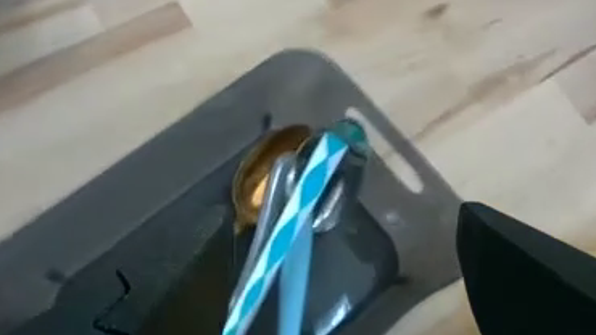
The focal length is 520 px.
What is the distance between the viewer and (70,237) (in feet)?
0.986

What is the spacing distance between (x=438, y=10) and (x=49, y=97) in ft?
0.905

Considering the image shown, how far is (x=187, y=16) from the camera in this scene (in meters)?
0.351

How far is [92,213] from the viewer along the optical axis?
1.004ft

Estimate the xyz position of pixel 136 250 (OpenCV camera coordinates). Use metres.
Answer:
(-0.093, 0.047, 0.303)

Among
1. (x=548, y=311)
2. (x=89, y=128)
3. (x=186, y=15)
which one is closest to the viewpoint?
(x=548, y=311)

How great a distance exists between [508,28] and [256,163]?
8.81 inches

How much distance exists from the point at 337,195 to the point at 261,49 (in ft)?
0.414

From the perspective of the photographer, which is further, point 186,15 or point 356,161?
point 186,15

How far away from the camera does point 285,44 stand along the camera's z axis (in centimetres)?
35.4

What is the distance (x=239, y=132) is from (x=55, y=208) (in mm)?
116

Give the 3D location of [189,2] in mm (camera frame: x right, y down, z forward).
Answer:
(-75, -114, 354)

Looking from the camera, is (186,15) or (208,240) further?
(186,15)

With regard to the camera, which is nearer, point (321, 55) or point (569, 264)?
point (569, 264)

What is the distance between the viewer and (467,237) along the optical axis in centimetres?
10.2

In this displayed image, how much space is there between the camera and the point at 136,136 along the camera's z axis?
0.322 m

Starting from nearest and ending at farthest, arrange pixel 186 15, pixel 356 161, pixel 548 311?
pixel 548 311, pixel 356 161, pixel 186 15

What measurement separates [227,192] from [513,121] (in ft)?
0.664

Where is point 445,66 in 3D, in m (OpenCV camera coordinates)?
(0.104, -0.072, 0.366)

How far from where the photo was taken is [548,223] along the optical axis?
0.342 m

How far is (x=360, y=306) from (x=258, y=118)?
131 millimetres

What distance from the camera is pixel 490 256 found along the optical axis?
0.302 feet

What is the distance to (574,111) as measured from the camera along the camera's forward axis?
1.212 feet
